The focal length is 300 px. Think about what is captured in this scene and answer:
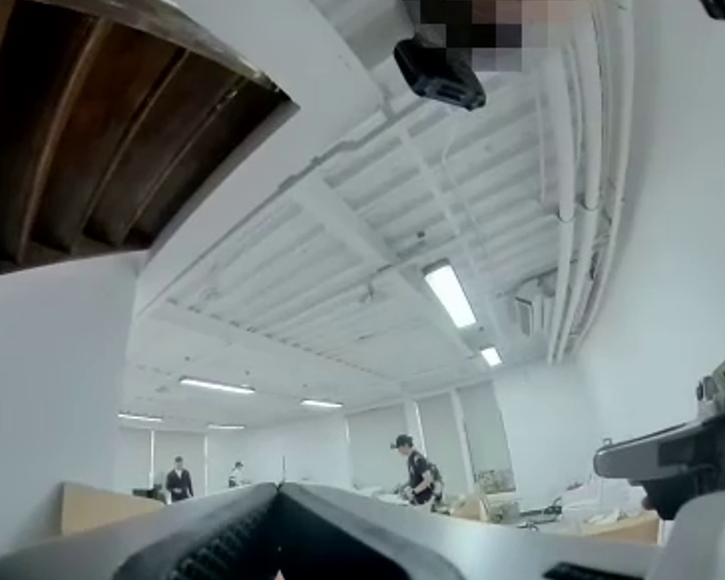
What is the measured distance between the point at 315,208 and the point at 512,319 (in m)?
3.117

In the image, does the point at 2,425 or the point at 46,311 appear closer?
the point at 2,425

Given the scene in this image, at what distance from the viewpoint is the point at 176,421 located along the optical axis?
4.104 metres

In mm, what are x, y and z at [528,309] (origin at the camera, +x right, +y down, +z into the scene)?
(1695, 164, 3056)

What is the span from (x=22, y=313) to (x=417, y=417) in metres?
5.923

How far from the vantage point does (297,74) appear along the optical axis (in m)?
0.902

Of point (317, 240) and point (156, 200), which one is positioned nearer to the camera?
point (156, 200)

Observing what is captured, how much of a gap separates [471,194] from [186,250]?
1723mm

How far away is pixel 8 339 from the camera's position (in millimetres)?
676

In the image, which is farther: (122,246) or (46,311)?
(122,246)

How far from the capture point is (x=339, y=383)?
15.650 ft

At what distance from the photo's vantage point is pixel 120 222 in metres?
1.166

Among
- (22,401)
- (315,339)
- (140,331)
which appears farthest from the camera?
(315,339)

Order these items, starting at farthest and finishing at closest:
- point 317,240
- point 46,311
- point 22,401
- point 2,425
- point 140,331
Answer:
point 140,331
point 317,240
point 46,311
point 22,401
point 2,425

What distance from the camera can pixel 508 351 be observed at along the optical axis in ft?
14.993

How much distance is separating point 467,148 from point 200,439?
18.923 ft

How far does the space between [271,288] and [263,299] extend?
7.28 inches

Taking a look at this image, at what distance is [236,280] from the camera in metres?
2.132

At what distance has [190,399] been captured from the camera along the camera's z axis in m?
3.775

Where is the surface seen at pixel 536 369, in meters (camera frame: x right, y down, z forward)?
(2.918, 1.205, 4.810)

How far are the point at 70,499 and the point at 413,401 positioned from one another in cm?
564.7

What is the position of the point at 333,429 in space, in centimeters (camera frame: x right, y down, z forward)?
(-47.6, 275.6, 557.1)

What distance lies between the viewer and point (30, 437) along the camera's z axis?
0.630m
